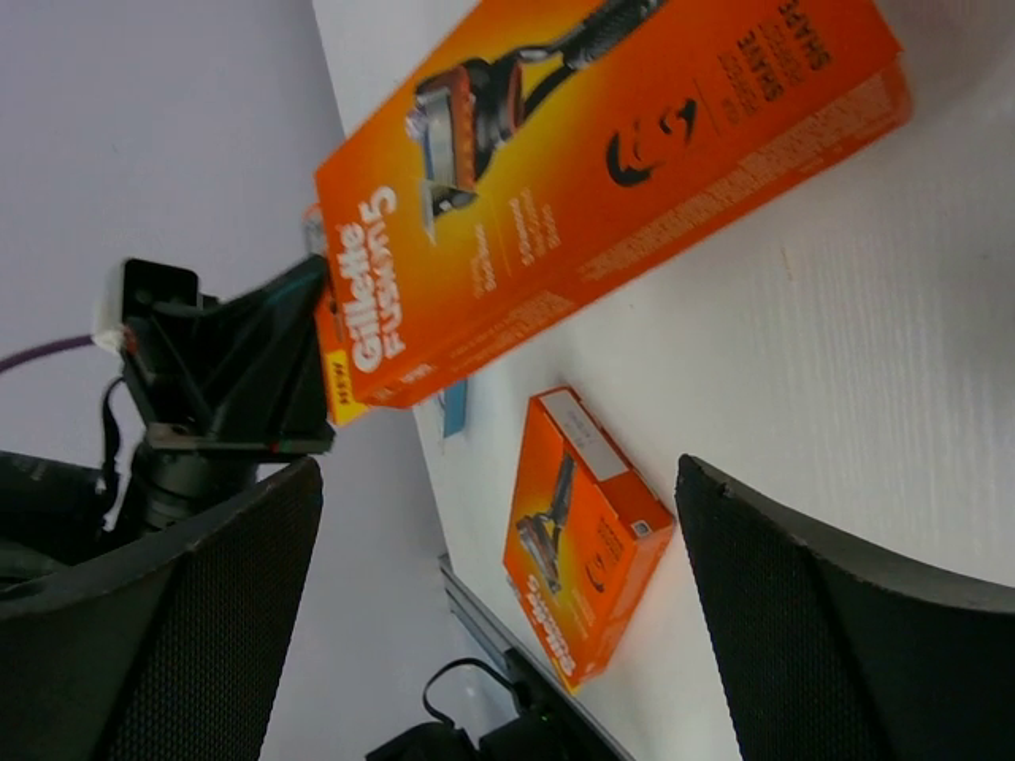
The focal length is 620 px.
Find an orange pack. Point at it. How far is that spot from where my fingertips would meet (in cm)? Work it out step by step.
Where the fingertips would meet: pixel (496, 468), depth ≈ 14.9 cm
Orange pack: pixel (590, 531), depth ≈ 31.2 cm
Forward = object depth - fingertip depth = 31.2 - 14.9 = 16.3 cm
Right of the fingertips ≈ 4.5 cm
Down from the fingertips ≈ 5.5 cm
Straight-line distance = sqrt(forward^2 + right^2 + down^2) = sqrt(16.3^2 + 4.5^2 + 5.5^2) = 17.8 cm
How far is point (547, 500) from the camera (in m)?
0.352
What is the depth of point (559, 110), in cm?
16.2
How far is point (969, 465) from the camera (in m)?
0.156
